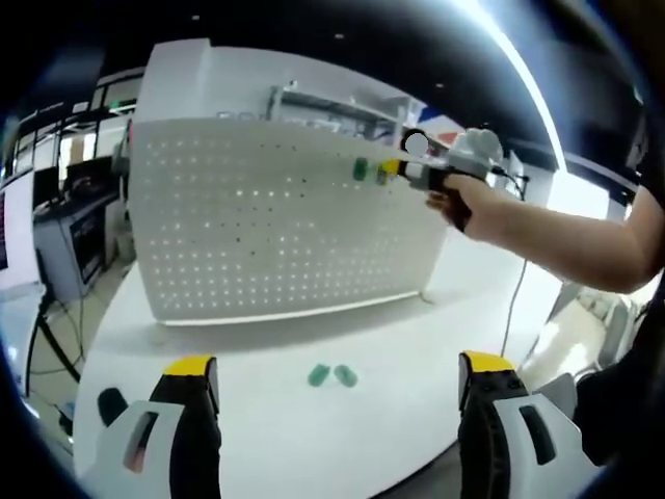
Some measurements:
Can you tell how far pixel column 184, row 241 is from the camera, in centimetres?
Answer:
That's 30 cm.
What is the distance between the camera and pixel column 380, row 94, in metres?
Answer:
2.67 m, roughly.
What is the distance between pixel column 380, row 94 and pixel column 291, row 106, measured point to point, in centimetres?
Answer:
I'd say 144 cm.
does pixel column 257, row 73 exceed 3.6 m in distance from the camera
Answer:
no
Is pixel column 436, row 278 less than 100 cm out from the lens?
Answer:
yes
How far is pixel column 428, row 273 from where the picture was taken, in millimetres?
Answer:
617 mm.
